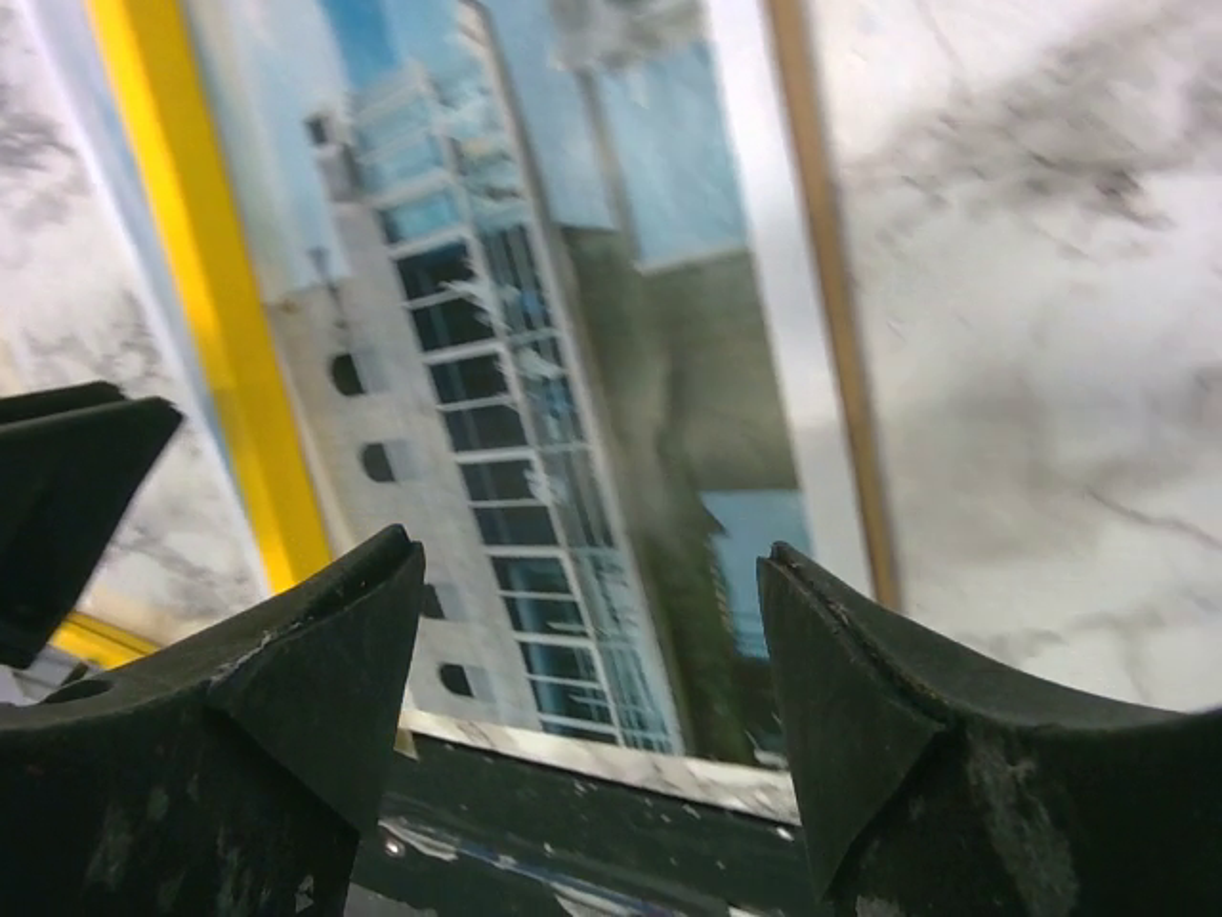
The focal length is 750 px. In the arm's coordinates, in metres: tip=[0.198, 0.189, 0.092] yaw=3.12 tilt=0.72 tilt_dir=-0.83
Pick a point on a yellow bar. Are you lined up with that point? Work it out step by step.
Yellow bar: pixel (142, 33)
Spot straight below the gripper: (735, 450)
Gap right in the picture ≈ -0.209 m
Gap up in the picture ≈ 0.120 m
Picture right, in the arm's axes = (cos(yaw), sin(yaw)) = (cos(3.12), sin(3.12)) = (-1.000, 0.022)
Picture up, in the arm's axes = (-sin(yaw), cos(yaw)) = (-0.022, -1.000)
Move = gap right × picture right + gap up × picture up = -0.209 × (-1.000, 0.022) + 0.120 × (-0.022, -1.000) = (0.206, -0.125) m
Goal = tip + move = (0.198, 0.189) + (0.206, -0.125) = (0.404, 0.064) m
Length of the move = √(0.206² + (-0.125)²) = 0.241 m
Lined up (within 0.02 m)? 0.241 ≥ 0.02, so no
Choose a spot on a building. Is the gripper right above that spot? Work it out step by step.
Building: pixel (461, 386)
Spot straight below the gripper: (735, 450)
Gap right in the picture ≈ -0.097 m
Gap up in the picture ≈ 0.006 m
Picture right, in the arm's axes = (cos(yaw), sin(yaw)) = (cos(3.12), sin(3.12)) = (-1.000, 0.022)
Picture up, in the arm's axes = (-sin(yaw), cos(yaw)) = (-0.022, -1.000)
Move = gap right × picture right + gap up × picture up = -0.097 × (-1.000, 0.022) + 0.006 × (-0.022, -1.000) = (0.097, -0.008) m
Goal = tip + move = (0.198, 0.189) + (0.097, -0.008) = (0.295, 0.181) m
Length of the move = √(0.097² + (-0.008)²) = 0.097 m
Lined up (within 0.02 m)? 0.097 ≥ 0.02, so no
